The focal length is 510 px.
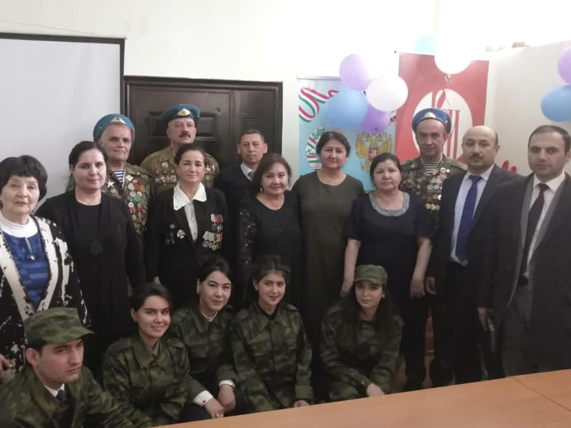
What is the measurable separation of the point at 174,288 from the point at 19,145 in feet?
4.78

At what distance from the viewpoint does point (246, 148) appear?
2.92 m

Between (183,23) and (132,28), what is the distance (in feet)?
1.15

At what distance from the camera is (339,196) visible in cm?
272

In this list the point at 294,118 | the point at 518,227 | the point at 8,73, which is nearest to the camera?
the point at 518,227

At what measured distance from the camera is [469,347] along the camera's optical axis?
2.74 meters

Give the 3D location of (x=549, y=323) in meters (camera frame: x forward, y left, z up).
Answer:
(2.17, -1.10, -0.45)

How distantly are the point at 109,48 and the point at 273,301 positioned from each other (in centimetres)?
202

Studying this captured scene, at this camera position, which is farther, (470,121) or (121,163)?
(470,121)

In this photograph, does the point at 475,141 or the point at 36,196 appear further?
the point at 475,141

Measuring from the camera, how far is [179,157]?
8.17 ft

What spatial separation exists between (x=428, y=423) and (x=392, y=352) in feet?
3.30

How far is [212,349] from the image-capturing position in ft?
7.55

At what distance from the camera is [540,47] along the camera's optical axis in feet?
12.1

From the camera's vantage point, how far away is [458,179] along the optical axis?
2.67m

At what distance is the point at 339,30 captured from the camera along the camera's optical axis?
3862mm

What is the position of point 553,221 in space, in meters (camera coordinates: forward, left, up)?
(2.15, -1.11, -0.03)

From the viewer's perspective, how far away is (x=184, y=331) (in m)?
2.26

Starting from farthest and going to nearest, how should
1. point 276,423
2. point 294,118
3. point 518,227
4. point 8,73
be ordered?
point 294,118
point 8,73
point 518,227
point 276,423

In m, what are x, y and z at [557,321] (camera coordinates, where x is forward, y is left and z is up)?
(2.16, -1.12, -0.45)

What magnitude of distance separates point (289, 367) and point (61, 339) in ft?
3.56

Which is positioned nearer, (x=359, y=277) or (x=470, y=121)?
(x=359, y=277)

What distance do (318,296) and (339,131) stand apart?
1.41 m
